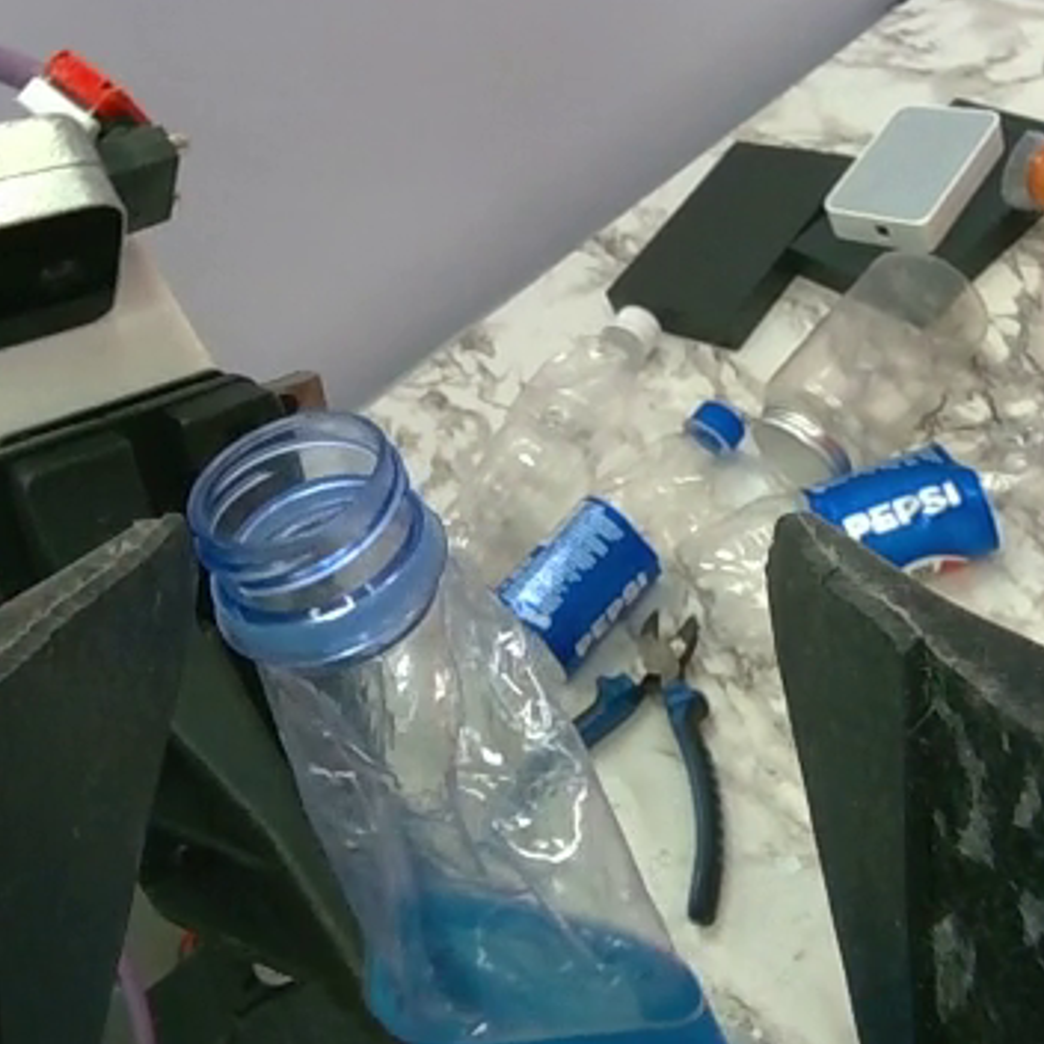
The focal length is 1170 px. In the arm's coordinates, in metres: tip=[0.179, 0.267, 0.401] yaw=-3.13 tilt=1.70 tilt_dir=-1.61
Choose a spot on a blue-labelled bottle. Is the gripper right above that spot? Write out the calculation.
Blue-labelled bottle: at (523, 968)
Where the gripper would land: (561, 667)
Error right in the picture ~ -0.017 m
Error up in the picture ~ -0.029 m
Picture right, in the arm's axes = (cos(yaw), sin(yaw)) = (cos(-3.13), sin(-3.13)) = (-1.000, -0.012)
Picture up, in the arm's axes = (-sin(yaw), cos(yaw)) = (0.012, -1.000)
Move = error right * picture right + error up * picture up = -0.017 * (-1.000, -0.012) + (-0.029) * (0.012, -1.000) = (0.017, 0.029) m
Target = tip + move = (0.179, 0.267) + (0.017, 0.029) = (0.196, 0.296) m
Length of the move = sqrt(0.017**2 + 0.029**2) = 0.034 m
Lined up (within 0.02 m)? 0.034 >= 0.02, so no
